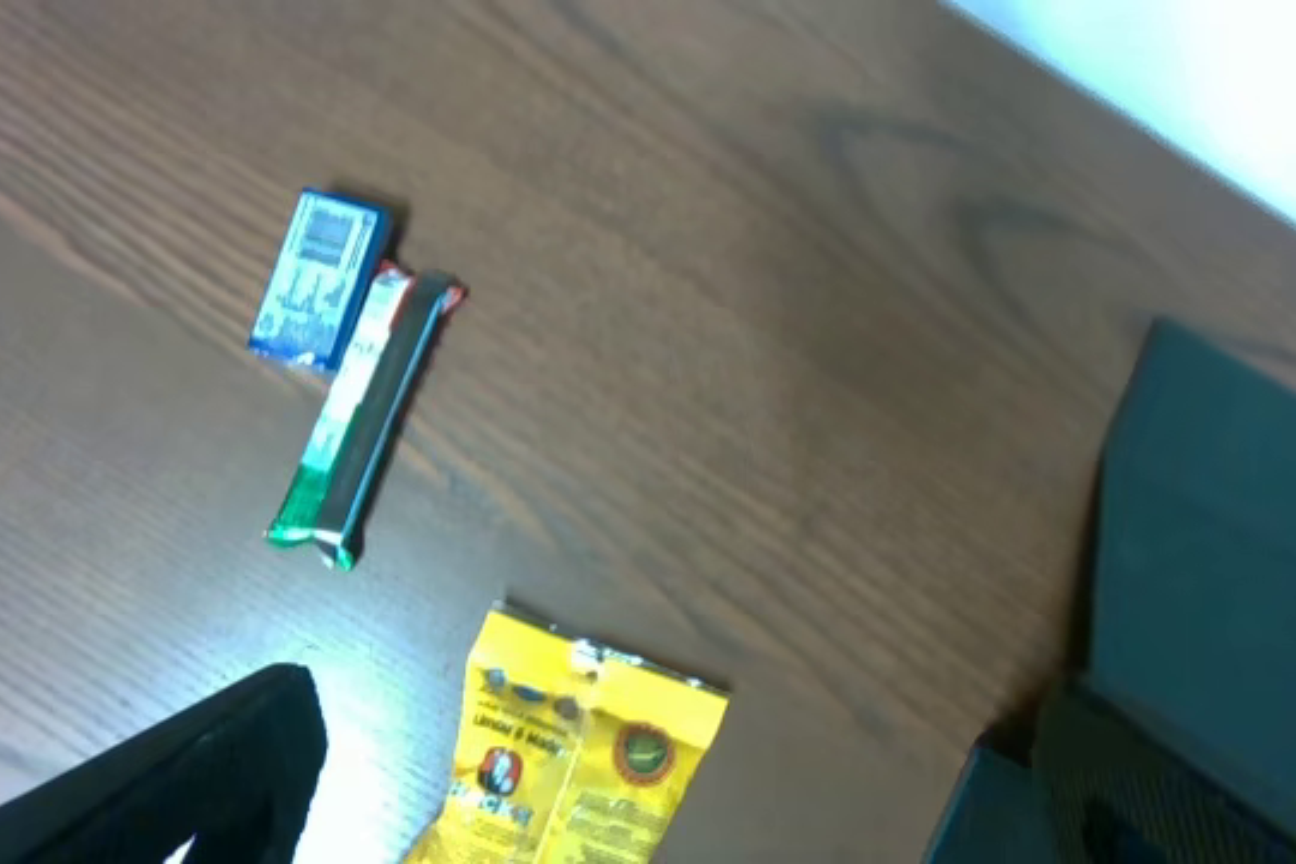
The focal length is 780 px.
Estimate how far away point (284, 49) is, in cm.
37.4
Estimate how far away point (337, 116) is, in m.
0.373
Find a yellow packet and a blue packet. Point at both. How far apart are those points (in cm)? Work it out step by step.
Yellow packet: at (589, 728), depth ≈ 33.7 cm
Blue packet: at (339, 229), depth ≈ 34.5 cm
Gap across the image ≈ 24.5 cm
Depth gap = 34.5 - 33.7 = 0.8 cm
Total distance = sqrt(gap across the image^2 + depth gap^2) = sqrt(24.5^2 + 0.8^2) = 24.5 cm
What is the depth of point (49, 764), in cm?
33.0
